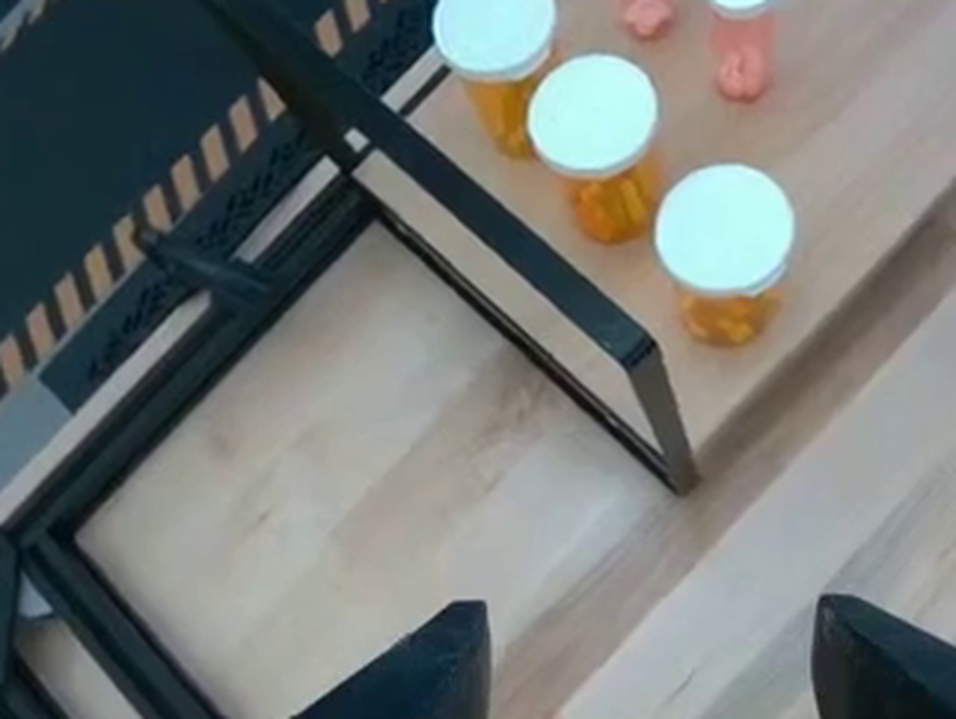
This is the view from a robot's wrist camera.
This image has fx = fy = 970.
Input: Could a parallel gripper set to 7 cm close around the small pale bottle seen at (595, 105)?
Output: yes
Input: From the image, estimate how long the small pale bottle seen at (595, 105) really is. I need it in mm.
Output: approximately 70 mm
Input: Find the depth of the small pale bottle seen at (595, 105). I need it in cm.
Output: approximately 33.4 cm
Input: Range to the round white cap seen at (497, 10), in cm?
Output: approximately 34.7 cm
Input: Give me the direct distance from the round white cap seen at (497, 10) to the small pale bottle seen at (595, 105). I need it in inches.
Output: approximately 2.1 in
